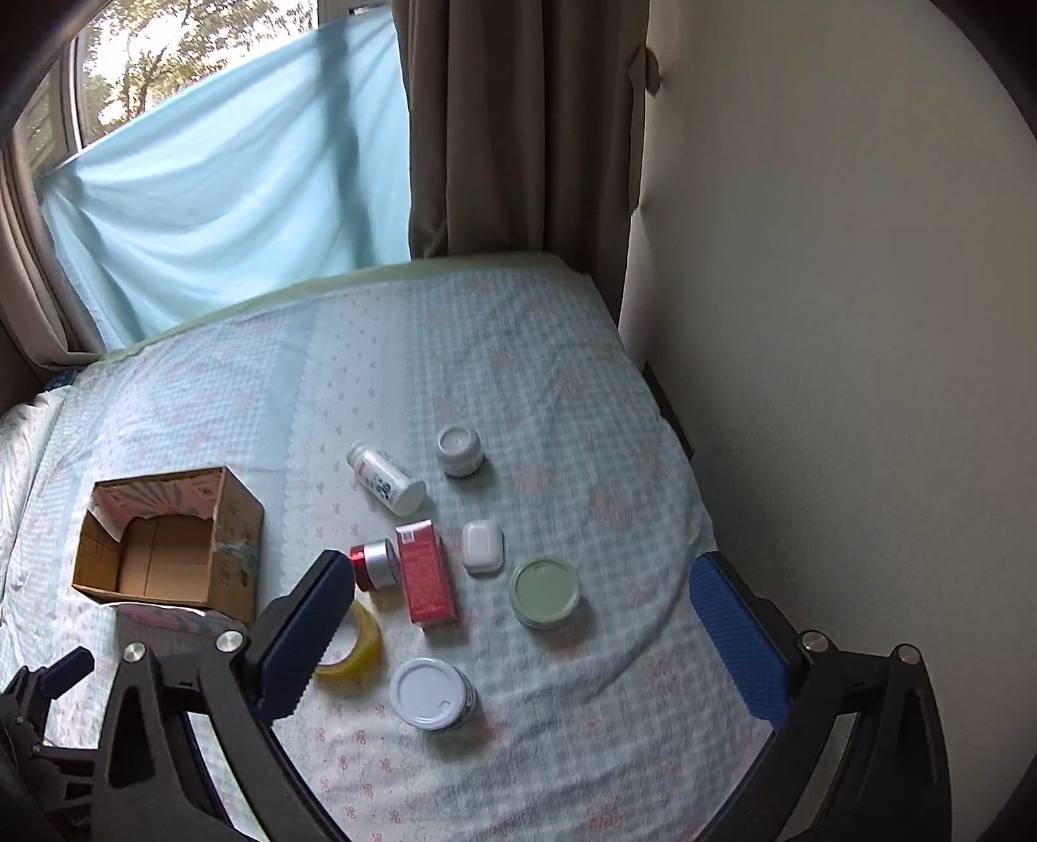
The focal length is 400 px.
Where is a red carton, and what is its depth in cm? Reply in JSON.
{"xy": [426, 577], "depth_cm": 36.7}
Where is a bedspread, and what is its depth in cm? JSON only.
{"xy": [614, 723], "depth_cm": 30.3}
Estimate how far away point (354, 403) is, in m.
0.541
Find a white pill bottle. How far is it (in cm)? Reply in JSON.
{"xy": [383, 478], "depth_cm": 42.5}
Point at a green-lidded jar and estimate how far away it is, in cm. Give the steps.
Location: (545, 583)
Edges: (510, 592), (581, 592)
Span in the image = 581 − 510 = 71 px
Real span ≈ 6.7 cm
Depth = focal length × real span / span in the image = 400 × 6.7 / 71 = 37.7 cm
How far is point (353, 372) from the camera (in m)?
0.577
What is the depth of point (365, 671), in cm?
33.7
